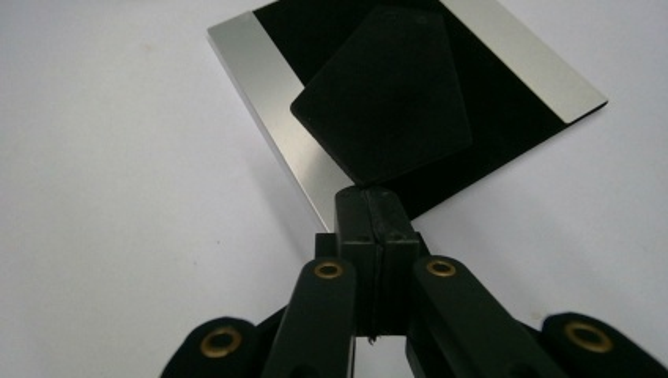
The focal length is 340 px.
[request] Which of the surface at 358,230 and the surface at 326,221 is at the greater distance from the camera?
[reply] the surface at 326,221
[request] Which of the surface at 172,229 and the surface at 618,88 is at the greater distance from the camera?
[reply] the surface at 618,88
[request] What distance separates the surface at 172,229 from the surface at 475,189 (inches)? Round it.
[reply] roughly 6 inches
[request] 10 inches: is the surface at 475,189 farther than that from the camera? (Y/N)
[reply] N
[request] Find the distance between the surface at 100,238 and the camera. (in inches) Round it.
[reply] roughly 6 inches
[request] The surface at 465,172 is less than 3 inches from camera, true? (Y/N)
[reply] N
